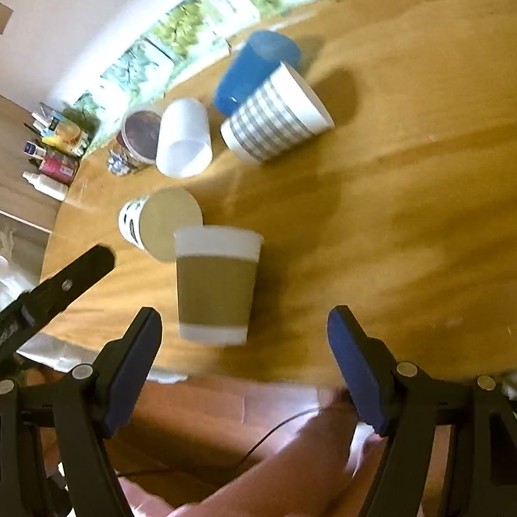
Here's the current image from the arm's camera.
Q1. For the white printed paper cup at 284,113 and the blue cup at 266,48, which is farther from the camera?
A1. The blue cup.

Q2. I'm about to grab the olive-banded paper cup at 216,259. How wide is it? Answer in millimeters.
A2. 58 mm.

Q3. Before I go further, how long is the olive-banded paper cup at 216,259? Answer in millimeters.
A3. 86 mm.

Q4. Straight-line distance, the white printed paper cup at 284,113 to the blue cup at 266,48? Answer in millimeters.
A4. 112 mm.

